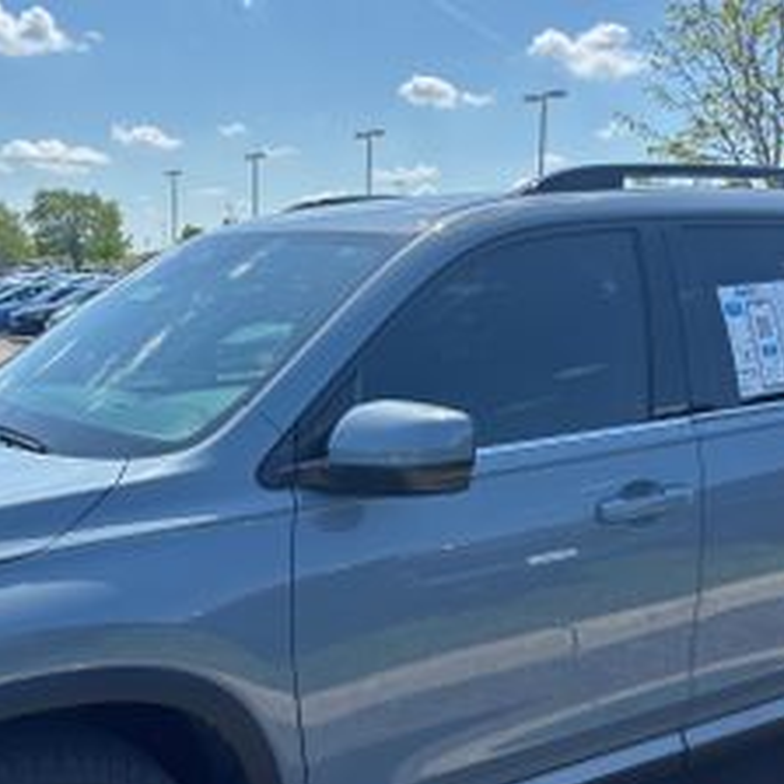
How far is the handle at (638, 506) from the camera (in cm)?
216.2
